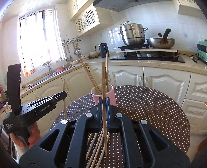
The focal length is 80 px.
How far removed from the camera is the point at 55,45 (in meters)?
1.327

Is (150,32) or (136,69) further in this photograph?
(150,32)

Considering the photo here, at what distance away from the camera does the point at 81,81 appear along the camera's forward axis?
1.131 metres

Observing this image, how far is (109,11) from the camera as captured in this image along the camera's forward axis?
1.027 m

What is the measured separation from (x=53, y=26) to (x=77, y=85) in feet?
4.646

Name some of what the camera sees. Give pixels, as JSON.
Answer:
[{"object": "cup", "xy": [110, 96]}]

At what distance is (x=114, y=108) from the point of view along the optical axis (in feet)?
0.310

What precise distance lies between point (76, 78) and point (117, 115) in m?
1.075

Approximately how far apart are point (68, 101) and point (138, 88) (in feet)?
3.166

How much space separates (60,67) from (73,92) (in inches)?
24.73

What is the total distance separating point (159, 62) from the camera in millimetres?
467

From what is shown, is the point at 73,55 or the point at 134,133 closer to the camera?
the point at 134,133

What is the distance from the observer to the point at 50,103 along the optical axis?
0.117 meters

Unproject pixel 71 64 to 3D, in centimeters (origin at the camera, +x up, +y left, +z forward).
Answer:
(22.2, 48.7, 111.1)

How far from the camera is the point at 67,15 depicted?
1.216 m

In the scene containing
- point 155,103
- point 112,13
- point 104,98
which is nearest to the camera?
point 104,98

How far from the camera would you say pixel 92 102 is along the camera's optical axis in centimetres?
40.4

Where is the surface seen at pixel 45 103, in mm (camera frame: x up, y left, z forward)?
(-40, 97, 104)
